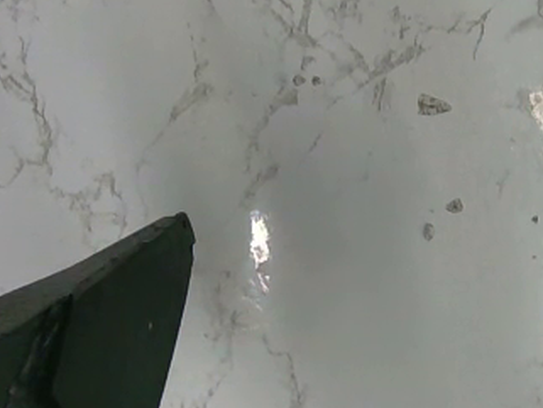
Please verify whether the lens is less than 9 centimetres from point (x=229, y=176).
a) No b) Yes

a)

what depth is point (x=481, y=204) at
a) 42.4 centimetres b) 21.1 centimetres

b)

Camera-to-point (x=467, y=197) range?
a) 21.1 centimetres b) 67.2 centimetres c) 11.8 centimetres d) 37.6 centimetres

a)

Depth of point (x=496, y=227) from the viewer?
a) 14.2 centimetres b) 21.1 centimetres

b)

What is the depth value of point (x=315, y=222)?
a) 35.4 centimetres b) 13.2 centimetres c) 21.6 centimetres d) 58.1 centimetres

c)

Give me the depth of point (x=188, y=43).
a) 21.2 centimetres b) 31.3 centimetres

a)

